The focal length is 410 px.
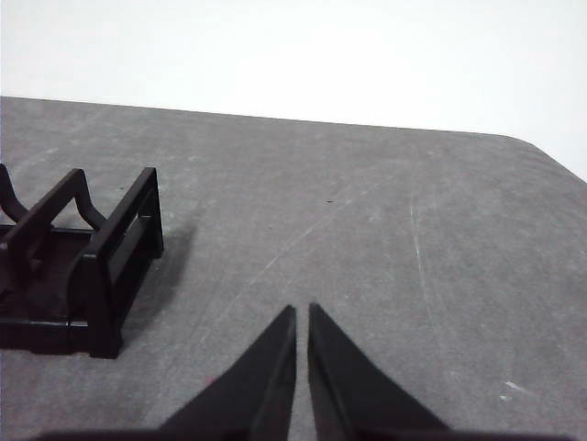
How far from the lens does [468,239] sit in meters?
0.422

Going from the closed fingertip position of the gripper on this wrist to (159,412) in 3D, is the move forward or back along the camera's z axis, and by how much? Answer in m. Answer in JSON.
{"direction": "forward", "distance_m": 0.107}

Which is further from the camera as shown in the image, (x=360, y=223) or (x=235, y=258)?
(x=360, y=223)

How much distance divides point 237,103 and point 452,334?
527 millimetres

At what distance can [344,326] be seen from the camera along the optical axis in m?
0.300

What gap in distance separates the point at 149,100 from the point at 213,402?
2.295 ft

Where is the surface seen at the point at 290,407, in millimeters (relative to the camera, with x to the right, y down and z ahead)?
(-3, 49, 108)

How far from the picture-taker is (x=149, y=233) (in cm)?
32.5

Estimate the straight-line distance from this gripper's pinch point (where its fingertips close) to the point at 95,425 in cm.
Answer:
16.7

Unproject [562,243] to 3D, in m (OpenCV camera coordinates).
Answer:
(0.272, 0.026, 0.433)

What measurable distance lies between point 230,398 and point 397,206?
41.7 centimetres

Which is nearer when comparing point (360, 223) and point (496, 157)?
point (360, 223)

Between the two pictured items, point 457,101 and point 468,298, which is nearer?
point 468,298

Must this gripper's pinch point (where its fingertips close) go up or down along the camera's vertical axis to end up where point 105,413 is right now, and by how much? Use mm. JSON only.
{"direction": "down", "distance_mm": 76}

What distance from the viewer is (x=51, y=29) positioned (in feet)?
2.085

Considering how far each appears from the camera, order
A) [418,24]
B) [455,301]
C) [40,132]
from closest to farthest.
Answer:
1. [455,301]
2. [40,132]
3. [418,24]

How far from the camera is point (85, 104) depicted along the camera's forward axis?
67.4 centimetres

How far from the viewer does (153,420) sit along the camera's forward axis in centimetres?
22.7

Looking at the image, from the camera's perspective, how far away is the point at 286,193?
47.3 centimetres

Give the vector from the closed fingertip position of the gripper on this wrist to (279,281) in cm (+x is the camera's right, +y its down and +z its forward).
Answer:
(-1.9, 2.1, 21.3)

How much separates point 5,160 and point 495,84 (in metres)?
0.709

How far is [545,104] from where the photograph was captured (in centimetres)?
70.1

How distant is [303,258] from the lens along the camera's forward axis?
367 millimetres

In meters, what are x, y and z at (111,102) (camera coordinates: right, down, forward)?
(-0.315, -0.194, 0.691)

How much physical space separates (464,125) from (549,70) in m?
0.152

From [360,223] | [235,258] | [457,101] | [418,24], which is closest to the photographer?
[235,258]

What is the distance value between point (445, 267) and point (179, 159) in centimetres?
34.3
